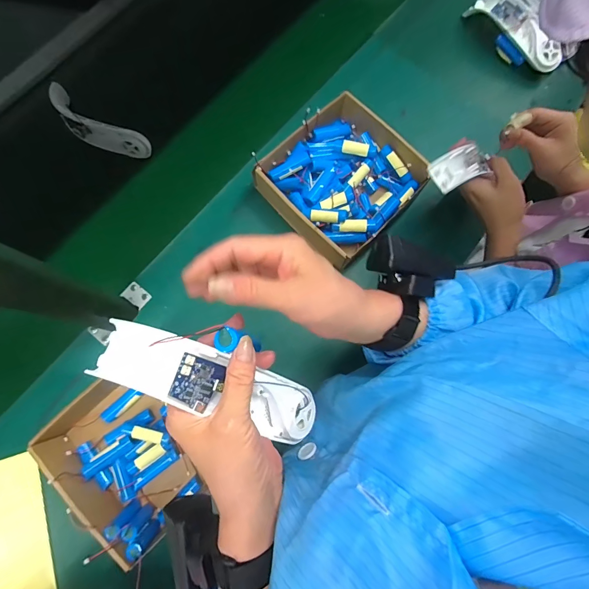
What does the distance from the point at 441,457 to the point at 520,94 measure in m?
0.604

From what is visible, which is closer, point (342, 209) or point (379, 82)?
point (342, 209)

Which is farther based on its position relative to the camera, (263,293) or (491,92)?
(491,92)

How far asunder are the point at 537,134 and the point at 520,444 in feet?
1.390

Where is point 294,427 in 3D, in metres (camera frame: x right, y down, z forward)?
(0.000, 0.116, 0.299)

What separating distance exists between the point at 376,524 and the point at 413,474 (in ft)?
0.114

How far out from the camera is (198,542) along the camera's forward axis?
0.801 ft

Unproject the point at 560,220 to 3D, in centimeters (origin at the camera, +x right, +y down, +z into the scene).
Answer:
(35.7, -9.9, 45.9)

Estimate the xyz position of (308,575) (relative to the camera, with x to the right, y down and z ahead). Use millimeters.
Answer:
(8, 158, 193)

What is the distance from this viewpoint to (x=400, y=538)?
18.1 cm

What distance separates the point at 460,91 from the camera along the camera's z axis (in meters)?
0.580

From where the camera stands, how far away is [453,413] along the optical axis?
20.4 centimetres

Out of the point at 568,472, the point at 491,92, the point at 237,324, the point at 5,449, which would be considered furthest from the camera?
the point at 491,92

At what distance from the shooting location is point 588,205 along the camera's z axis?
0.421 metres

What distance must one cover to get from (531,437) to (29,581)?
0.637 metres

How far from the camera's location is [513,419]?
0.182 meters

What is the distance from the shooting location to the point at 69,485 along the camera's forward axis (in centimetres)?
40.9

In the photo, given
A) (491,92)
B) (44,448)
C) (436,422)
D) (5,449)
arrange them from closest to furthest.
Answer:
(436,422)
(44,448)
(5,449)
(491,92)

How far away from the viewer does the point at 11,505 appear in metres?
0.483

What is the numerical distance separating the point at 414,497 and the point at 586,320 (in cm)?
13.5

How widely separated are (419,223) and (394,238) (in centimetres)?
4.3

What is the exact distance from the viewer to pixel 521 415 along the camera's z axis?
0.180 metres

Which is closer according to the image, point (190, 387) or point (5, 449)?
point (190, 387)
